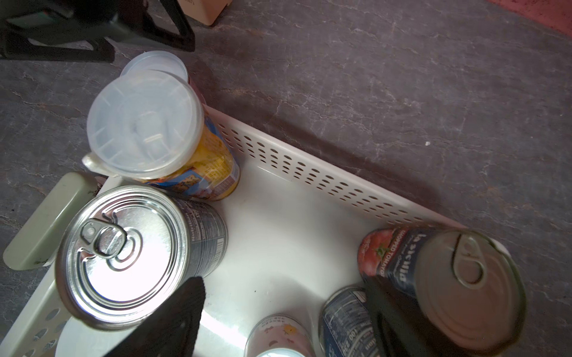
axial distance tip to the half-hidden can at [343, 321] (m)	0.040
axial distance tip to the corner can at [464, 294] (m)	0.026
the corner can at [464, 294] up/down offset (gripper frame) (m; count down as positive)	0.040
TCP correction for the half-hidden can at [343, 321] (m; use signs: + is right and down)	0.052, 0.095
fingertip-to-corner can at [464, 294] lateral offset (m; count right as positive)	0.122
